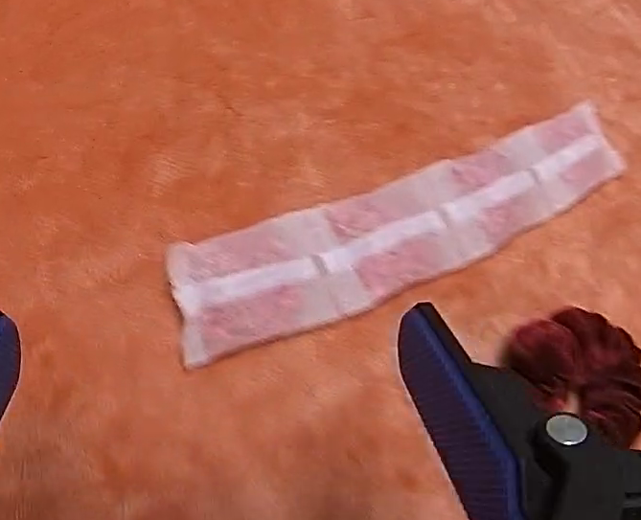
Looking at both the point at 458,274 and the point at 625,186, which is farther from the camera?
the point at 625,186

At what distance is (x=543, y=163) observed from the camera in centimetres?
24.1

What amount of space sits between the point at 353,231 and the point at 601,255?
125 mm

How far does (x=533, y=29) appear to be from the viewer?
275 millimetres

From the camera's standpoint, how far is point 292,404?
0.18 m

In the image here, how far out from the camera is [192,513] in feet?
0.54

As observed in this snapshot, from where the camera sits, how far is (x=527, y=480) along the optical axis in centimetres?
7.8

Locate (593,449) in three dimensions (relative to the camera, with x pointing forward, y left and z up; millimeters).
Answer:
(80, -42, -30)

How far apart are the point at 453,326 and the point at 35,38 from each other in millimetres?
184

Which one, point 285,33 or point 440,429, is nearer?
point 440,429

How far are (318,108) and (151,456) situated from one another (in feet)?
0.45

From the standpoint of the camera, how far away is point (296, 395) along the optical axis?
0.18 metres

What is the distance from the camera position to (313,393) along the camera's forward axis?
0.610ft

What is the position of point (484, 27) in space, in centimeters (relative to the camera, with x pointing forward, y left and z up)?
(26.2, -8.3, 10.7)

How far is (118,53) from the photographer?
195mm

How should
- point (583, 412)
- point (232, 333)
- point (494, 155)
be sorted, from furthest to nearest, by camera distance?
point (494, 155), point (583, 412), point (232, 333)

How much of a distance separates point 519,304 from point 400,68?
0.352 feet

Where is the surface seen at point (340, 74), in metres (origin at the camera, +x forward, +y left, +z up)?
(0.225, -0.009, 0.072)

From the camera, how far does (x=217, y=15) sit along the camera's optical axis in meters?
0.21

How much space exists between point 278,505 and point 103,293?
0.280ft

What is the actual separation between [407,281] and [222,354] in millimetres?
69

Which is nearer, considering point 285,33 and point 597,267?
point 285,33

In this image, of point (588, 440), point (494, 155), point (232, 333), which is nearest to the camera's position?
point (588, 440)
